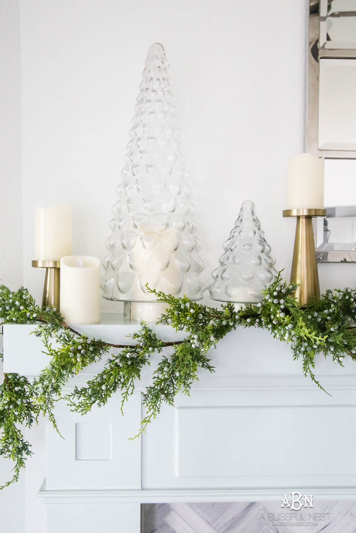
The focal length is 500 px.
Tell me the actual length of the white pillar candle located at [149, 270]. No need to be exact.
Roughly 0.18 m.

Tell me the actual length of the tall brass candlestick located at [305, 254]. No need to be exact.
Roughly 0.19 m.

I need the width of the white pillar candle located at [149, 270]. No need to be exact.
Roughly 0.09 m.

